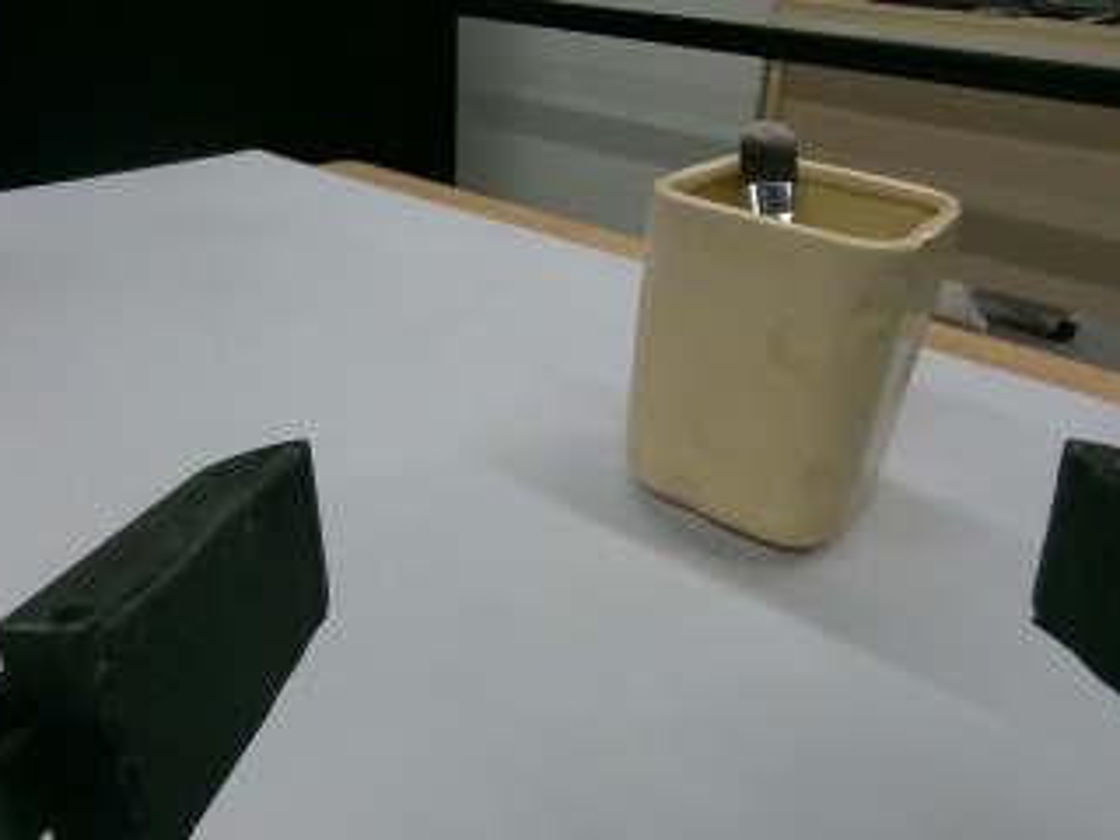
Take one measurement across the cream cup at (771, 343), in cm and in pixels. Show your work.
Real size ≈ 13.1 cm
Edge pixels: (726, 526), (817, 163)
Size in the image = √((817 − 726)² + (526 − 163)²) = 374 px
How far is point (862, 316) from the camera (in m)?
0.20
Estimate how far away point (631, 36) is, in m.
1.19
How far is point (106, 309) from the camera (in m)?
0.37
